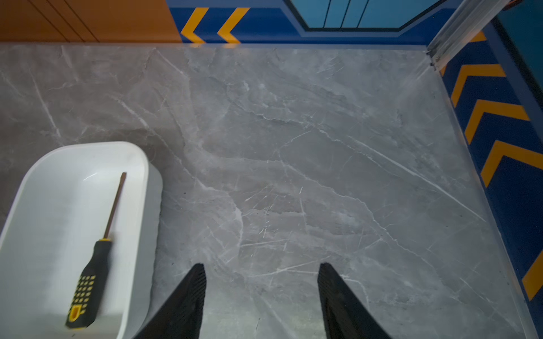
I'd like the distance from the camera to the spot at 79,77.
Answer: 393mm
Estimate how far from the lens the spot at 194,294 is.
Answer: 73mm
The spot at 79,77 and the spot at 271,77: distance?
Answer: 398mm
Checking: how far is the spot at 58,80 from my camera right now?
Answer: 391mm
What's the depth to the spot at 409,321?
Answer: 250mm
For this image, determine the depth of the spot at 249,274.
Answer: 265mm
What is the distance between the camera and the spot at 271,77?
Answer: 386mm
